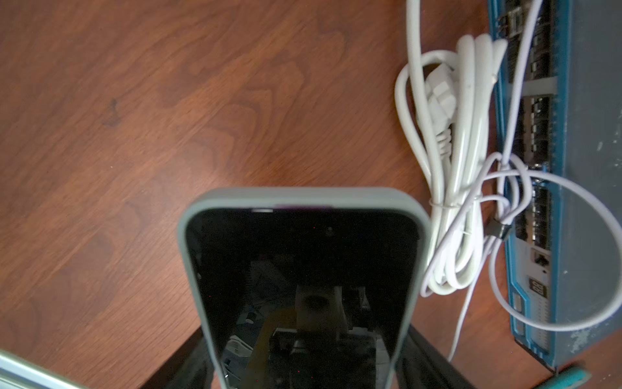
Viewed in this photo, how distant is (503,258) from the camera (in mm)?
230

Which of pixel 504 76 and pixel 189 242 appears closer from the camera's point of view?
pixel 189 242

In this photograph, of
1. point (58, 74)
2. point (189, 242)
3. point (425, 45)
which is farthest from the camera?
point (425, 45)

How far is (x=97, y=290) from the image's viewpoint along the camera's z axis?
15.0 cm

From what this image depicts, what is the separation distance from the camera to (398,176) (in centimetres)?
17.3

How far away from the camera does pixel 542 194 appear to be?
0.549 feet

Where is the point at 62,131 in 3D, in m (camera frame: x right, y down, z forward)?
(-0.135, -0.034, 0.119)

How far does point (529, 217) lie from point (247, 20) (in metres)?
0.257

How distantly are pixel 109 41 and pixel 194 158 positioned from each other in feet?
0.216

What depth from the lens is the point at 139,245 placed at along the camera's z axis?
0.147 m

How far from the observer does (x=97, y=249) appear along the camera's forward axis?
14.2cm

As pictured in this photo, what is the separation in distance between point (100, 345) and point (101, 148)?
0.140 meters

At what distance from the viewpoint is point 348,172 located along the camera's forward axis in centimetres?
16.2

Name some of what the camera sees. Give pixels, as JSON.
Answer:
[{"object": "phone", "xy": [303, 269]}]

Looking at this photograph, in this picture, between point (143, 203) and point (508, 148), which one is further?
point (508, 148)

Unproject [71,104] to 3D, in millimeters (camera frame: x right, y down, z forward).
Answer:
(-127, -47, 117)

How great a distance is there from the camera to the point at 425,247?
6.3cm

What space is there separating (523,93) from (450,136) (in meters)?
0.064
